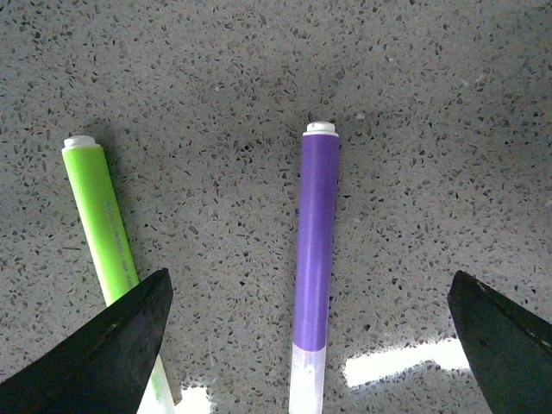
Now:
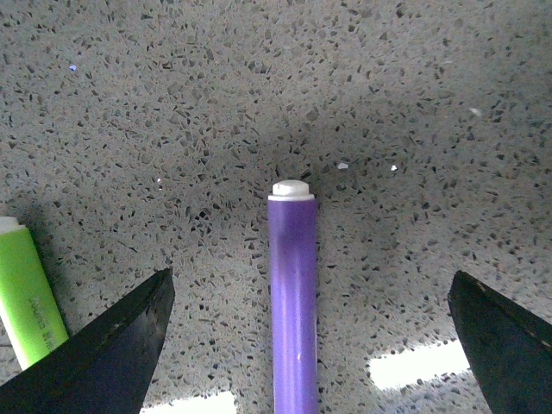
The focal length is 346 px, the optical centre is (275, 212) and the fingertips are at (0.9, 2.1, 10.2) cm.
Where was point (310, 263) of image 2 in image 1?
[331, 190]
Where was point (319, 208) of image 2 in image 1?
[340, 148]
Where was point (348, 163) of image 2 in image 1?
[364, 115]
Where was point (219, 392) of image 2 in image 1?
[248, 298]
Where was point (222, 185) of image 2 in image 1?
[265, 125]
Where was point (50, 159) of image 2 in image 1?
[125, 93]
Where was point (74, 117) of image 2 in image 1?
[148, 61]
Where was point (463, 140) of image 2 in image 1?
[454, 103]
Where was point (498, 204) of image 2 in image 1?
[477, 155]
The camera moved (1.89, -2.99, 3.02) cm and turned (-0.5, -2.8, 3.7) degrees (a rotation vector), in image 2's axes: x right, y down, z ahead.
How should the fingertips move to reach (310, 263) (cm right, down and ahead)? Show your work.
In image 1: (331, 190)
Lens distortion: small
Without the rotation = (331, 190) rotated by (0.5, 2.8, -3.7) degrees = (347, 183)
Parallax in y = 183 − 263 = -80 px
Pixels from centre = 183 − 212 = -29 px
Depth = (focal length × move down − pixels from centre × move ahead) / parallax = (346 × (-2.99) − (-29) × 3.02) / (-80) = (-1034.54 − (-87.58)) / (-80) = -946.96 / (-80) = 11.8 cm
Right of the camera = (x − centre x) × depth / focal length = (310 − 275) × 11.8 / 346 = 1.2 cm
Down from the camera = (y − centre y) × depth / focal length = (263 − 212) × 11.8 / 346 = 1.7 cm
Offset = (right, down, depth) − fingertips = (1.2, 1.7, 11.8) − (0.9, 2.1, 10.2) = (0.3, -0.4, 1.6) cm
Would closing now pinch that exact spot? no
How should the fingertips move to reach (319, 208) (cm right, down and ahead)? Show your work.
In image 1: (340, 148)
Lens distortion: small
Without the rotation = (340, 148) rotated by (0.5, 2.8, -3.7) degrees = (353, 140)
Parallax in y = 140 − 208 = -68 px
Pixels from centre = 140 − 212 = -72 px
Depth = (focal length × move down − pixels from centre × move ahead) / parallax = (346 × (-2.99) − (-72) × 3.02) / (-68) = (-1034.54 − (-217.44)) / (-68) = -817.1 / (-68) = 12.0 cm
Right of the camera = (x − centre x) × depth / focal length = (319 − 275) × 12.0 / 346 = 1.5 cm
Down from the camera = (y − centre y) × depth / focal length = (208 − 212) × 12.0 / 346 = -0.1 cm
Offset = (right, down, depth) − fingertips = (1.5, -0.1, 12.0) − (0.9, 2.1, 10.2) = (0.6, -2.2, 1.8) cm
Would closing now pinch that exact spot? no
